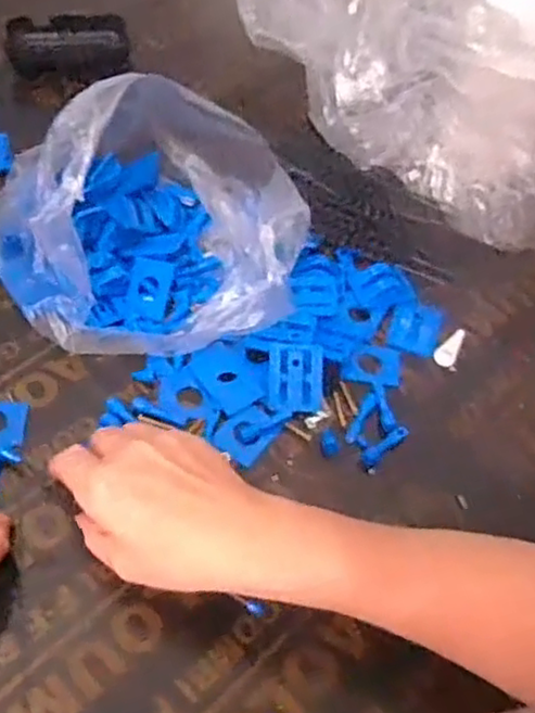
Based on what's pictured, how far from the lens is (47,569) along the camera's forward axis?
15.97 inches

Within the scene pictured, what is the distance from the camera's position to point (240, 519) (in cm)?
35.5

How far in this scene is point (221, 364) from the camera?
507 millimetres

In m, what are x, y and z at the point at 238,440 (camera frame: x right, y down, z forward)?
(-0.020, 0.056, 0.470)

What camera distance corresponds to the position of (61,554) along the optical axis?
1.354ft

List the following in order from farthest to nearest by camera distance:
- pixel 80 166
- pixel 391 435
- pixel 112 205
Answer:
pixel 112 205, pixel 391 435, pixel 80 166

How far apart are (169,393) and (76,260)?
105 mm

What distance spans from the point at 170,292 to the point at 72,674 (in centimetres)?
26.8

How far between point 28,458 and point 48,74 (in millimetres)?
431

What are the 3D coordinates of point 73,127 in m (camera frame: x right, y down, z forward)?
(-0.114, -0.132, 0.433)

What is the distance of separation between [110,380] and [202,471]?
0.150 metres

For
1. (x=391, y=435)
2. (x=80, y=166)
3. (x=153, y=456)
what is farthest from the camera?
(x=391, y=435)

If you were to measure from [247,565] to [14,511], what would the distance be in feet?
0.519

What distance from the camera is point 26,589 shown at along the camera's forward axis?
15.58 inches

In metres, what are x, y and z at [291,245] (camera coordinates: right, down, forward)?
(0.015, -0.072, 0.503)

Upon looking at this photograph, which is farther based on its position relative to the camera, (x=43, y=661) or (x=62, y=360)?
(x=62, y=360)

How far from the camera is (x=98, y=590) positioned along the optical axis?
40.2 centimetres

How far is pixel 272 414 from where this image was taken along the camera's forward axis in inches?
19.02

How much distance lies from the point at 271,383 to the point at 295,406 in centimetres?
2.2

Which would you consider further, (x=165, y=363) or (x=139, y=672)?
(x=165, y=363)

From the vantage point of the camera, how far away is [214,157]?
55.3 centimetres

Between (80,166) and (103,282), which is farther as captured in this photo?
(103,282)

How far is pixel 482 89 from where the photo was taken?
55.1 centimetres
